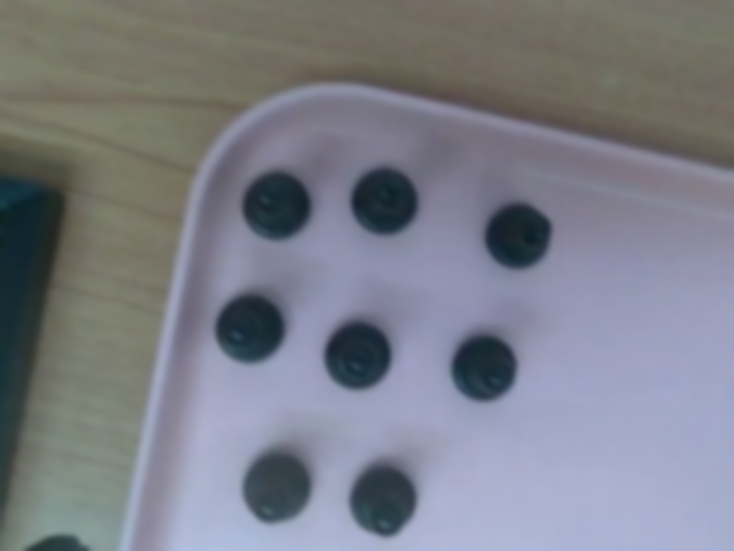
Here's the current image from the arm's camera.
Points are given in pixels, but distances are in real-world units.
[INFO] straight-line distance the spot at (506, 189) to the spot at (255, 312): 0.07 meters
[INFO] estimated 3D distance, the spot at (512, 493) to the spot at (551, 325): 0.04 meters
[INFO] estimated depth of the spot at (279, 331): 0.20 meters
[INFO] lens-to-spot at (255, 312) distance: 0.20 meters
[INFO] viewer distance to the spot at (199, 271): 0.20 meters
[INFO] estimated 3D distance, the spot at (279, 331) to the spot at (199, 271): 0.02 meters
